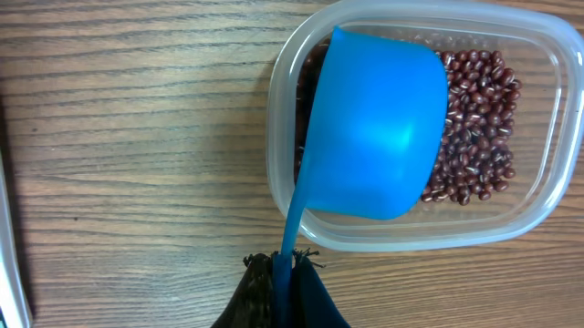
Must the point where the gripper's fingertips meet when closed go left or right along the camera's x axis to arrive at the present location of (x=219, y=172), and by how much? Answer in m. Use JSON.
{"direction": "left", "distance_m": 0.046}

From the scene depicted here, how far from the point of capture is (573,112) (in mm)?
150

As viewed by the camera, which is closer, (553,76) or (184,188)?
(184,188)

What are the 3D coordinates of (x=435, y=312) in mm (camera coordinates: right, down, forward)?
(129, 133, 259)

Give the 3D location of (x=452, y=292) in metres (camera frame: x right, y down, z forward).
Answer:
(0.143, 0.114, 0.257)

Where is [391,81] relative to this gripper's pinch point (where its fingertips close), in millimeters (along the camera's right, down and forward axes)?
(42, -68, 27)

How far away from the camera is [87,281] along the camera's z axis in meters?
0.197

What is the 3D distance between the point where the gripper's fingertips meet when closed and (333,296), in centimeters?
16.3

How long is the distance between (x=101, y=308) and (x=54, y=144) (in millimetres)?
116

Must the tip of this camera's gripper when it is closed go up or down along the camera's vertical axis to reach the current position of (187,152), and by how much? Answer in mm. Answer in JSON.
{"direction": "up", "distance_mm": 41}

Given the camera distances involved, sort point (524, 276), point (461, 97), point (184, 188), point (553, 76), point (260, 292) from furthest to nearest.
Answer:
point (524, 276) → point (553, 76) → point (184, 188) → point (461, 97) → point (260, 292)

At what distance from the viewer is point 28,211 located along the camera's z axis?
18.1cm

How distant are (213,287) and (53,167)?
130 mm

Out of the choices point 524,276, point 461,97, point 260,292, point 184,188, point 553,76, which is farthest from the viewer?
point 524,276

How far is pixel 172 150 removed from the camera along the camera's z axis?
188 mm

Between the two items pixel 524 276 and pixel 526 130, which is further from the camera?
pixel 524 276

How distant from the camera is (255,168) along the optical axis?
0.657 ft

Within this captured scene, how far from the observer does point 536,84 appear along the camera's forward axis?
22.4 centimetres

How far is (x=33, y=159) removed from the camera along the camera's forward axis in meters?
0.175

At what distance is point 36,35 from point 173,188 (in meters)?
0.112

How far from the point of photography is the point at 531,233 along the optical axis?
0.258 metres

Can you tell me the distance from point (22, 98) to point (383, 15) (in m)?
0.198

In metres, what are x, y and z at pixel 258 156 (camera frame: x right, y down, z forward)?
(-0.021, -0.004, 0.199)

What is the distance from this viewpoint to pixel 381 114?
120mm

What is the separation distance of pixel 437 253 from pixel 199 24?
0.247 m

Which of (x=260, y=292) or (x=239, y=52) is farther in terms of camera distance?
(x=239, y=52)
